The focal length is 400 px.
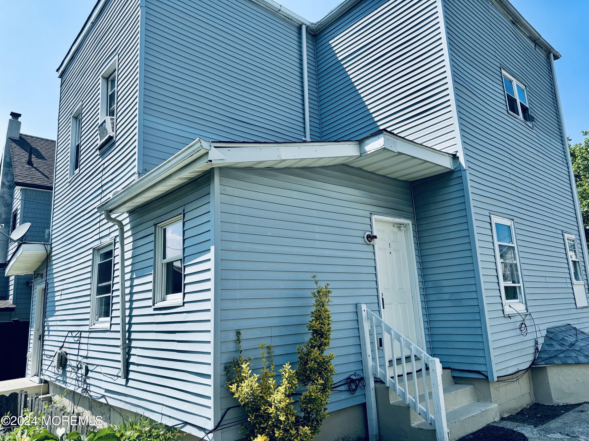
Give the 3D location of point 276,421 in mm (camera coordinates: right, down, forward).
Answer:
(-172, 1966, 3910)

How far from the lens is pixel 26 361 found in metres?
12.3

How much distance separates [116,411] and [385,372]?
4.31 metres

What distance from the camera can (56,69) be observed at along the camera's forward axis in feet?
35.7

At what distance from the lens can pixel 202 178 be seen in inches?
188

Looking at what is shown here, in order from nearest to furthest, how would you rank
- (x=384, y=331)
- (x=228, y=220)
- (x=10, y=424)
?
(x=228, y=220) → (x=384, y=331) → (x=10, y=424)

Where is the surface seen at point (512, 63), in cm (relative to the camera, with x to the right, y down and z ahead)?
(494, -356, 907)

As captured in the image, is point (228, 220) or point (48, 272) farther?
point (48, 272)

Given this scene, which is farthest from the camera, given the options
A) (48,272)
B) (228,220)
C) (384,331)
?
(48,272)

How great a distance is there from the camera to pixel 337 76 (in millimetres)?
9133

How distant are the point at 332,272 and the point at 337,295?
33 cm

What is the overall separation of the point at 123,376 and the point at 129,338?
57 centimetres

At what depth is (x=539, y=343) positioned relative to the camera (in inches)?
293

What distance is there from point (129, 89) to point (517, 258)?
7.61 m

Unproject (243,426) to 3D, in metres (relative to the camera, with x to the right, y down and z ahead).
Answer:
(-0.53, 2.14, 4.14)

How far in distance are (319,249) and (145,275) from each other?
2551 mm

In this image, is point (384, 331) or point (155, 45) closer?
point (384, 331)

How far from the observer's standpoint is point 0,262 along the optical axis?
13258 millimetres

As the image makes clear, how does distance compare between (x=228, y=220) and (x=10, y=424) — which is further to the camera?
(x=10, y=424)

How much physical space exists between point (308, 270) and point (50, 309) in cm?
736

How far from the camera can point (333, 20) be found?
9352 mm

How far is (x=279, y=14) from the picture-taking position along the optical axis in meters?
9.34

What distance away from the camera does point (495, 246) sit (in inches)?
268
